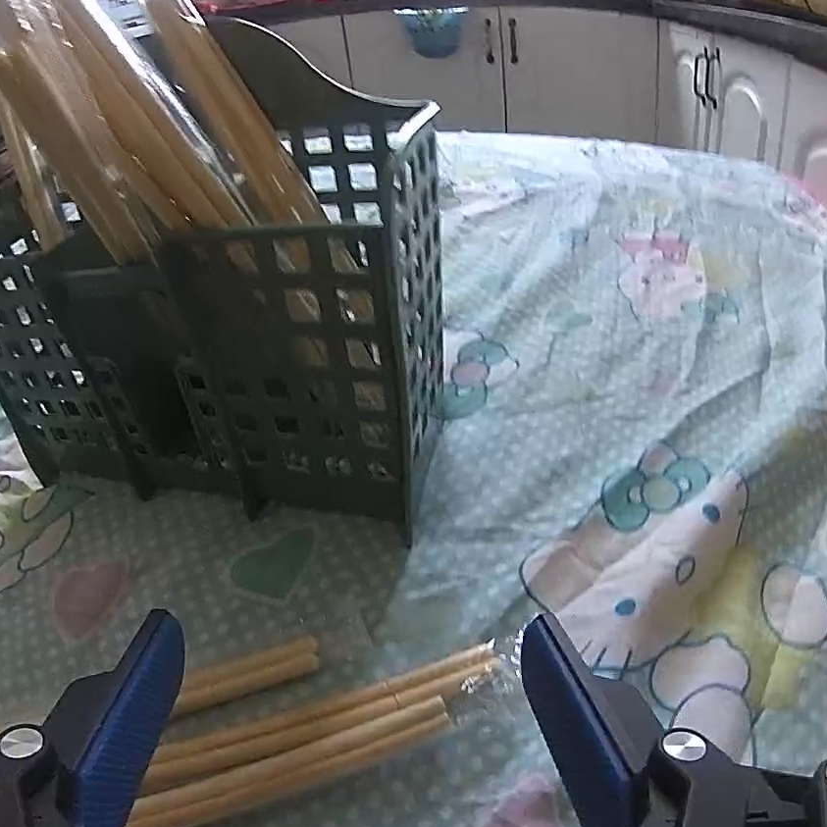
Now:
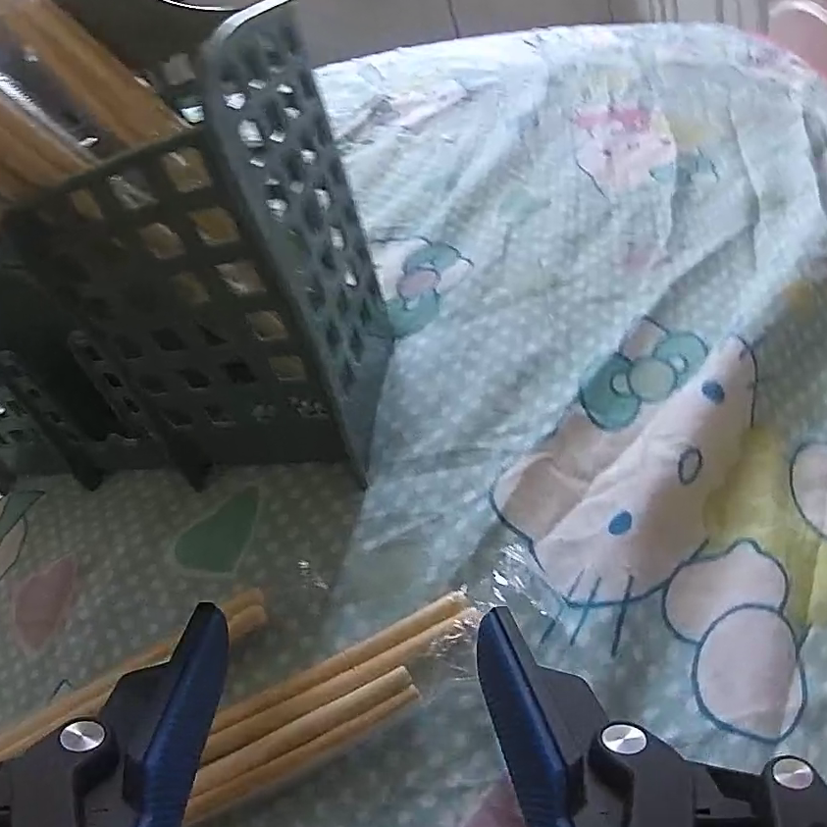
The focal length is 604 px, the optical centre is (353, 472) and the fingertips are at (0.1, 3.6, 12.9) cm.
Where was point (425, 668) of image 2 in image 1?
[456, 701]
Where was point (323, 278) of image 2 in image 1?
[418, 363]
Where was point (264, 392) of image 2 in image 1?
[343, 449]
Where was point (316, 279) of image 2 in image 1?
[415, 363]
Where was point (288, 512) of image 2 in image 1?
[340, 555]
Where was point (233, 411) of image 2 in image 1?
[310, 460]
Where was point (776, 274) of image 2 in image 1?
[776, 419]
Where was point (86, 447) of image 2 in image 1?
[151, 461]
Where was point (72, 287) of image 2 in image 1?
[202, 322]
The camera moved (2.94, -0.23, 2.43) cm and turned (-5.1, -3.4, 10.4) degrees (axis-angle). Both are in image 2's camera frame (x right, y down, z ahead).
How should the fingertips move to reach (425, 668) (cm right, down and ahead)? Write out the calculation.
Match in image 1: (456, 701)
Lens distortion: too large to triangulate
Depth by eye ≈ 13.0 cm
Right of the camera ≈ 1.6 cm
Down from the camera ≈ 4.4 cm
Offset = (right, down, depth) - fingertips = (1.6, 4.4, 13.0) - (0.1, 3.6, 12.9) = (1.5, 0.8, 0.1) cm
Would closing now pinch that exact spot? yes
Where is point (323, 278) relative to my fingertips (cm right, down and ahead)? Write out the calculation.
Match in image 1: (418, 363)
Lens distortion: small
Without the rotation = (418, 363) rotated by (5.1, 3.4, -10.4) degrees = (430, 292)
Shift in x = 430 - 323 = 107 px
Pixels from centre = 430 - 353 = 77 px
Depth = (focal length * move right - pixels from centre * move ahead) / shift = (604 * 2.94 - 77 * 2.43) / 107 = (1775.76 - 187.11) / 107 = 1588.65 / 107 = 14.8 cm
Right of the camera ≈ -0.8 cm
Down from the camera ≈ -5.0 cm
Offset = (right, down, depth) - fingertips = (-0.8, -5.0, 14.8) - (0.1, 3.6, 12.9) = (-0.9, -8.6, 1.9) cm
Would closing now pinch that exact spot? no
